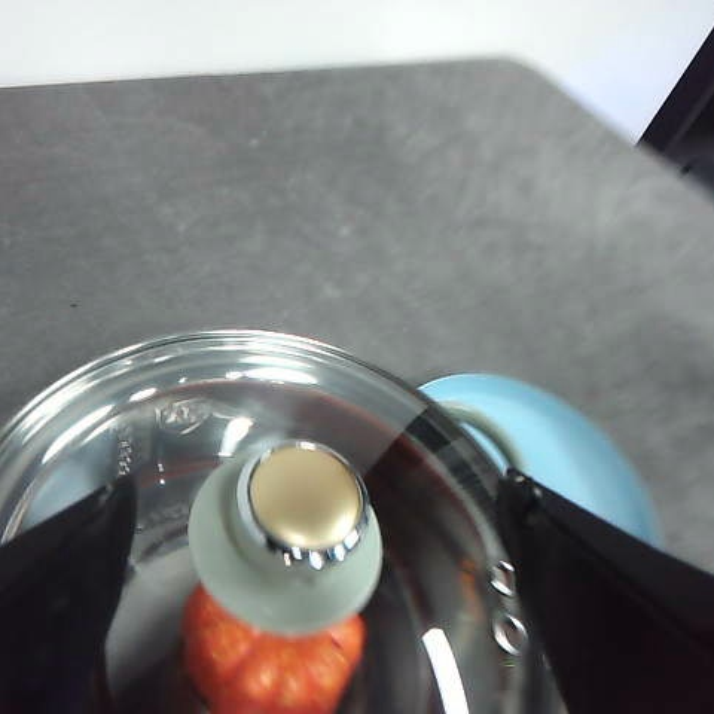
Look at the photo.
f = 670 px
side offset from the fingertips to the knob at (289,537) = 1 cm to the left
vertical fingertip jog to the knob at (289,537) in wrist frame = 6 cm down
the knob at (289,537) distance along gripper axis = 7 cm
